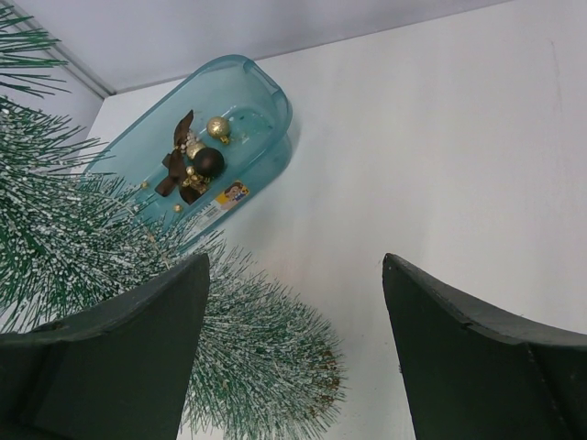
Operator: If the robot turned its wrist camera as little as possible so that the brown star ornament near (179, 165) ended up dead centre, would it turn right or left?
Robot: left
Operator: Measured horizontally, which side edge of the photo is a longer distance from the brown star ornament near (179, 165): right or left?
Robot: right
